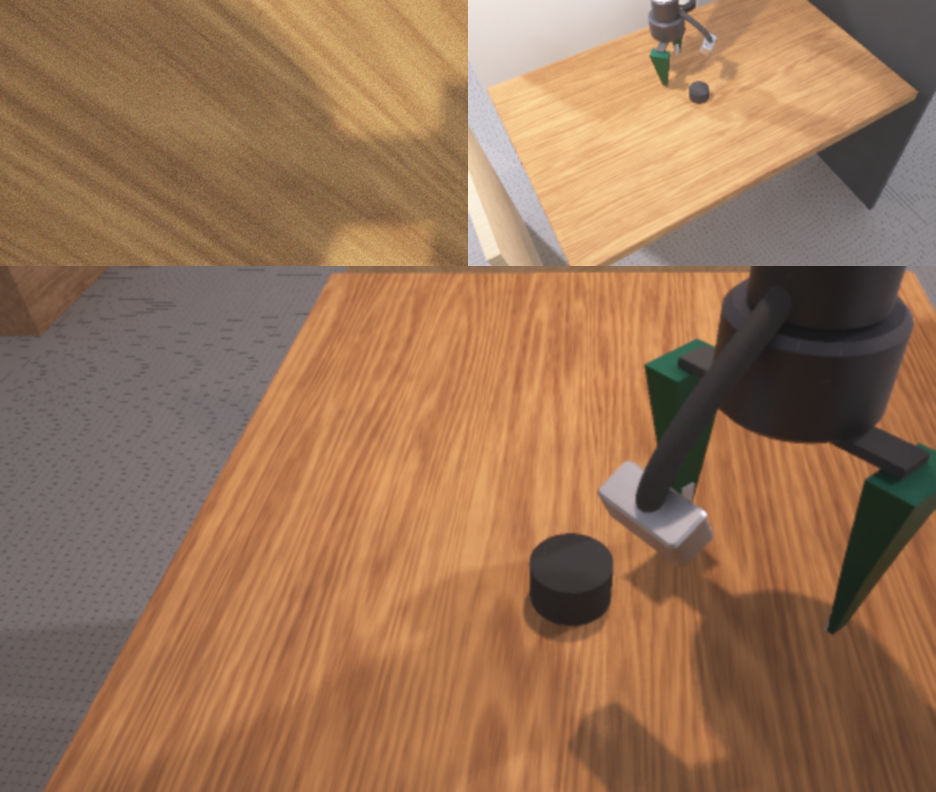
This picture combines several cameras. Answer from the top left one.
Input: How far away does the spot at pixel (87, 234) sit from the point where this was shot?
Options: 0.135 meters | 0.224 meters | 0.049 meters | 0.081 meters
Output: 0.135 meters
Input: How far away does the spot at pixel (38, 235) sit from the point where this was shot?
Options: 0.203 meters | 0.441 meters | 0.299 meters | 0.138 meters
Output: 0.138 meters
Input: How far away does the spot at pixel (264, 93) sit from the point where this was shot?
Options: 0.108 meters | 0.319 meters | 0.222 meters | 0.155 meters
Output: 0.108 meters
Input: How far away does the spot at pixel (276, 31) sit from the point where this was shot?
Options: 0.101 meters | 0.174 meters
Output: 0.101 meters
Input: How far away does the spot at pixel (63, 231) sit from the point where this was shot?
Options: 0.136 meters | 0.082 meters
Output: 0.136 meters
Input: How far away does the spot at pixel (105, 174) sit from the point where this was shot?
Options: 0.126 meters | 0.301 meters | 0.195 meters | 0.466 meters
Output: 0.126 meters
